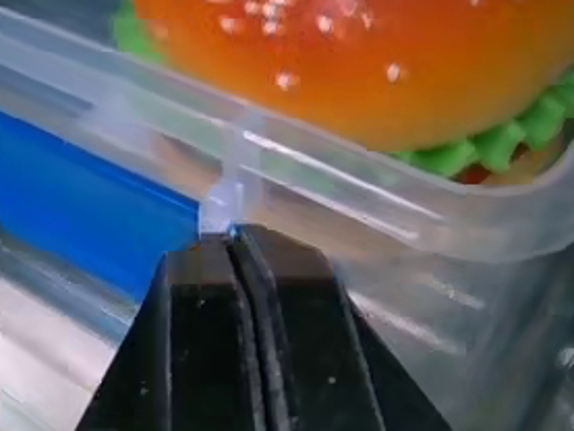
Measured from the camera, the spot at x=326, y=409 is 0.065 meters away.
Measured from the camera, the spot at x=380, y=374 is 0.071 meters away.
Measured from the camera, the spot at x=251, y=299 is 0.077 meters away.
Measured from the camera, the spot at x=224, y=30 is 0.144 meters away.
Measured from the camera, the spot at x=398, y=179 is 0.099 meters away.
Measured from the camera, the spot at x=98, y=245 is 0.143 meters away.
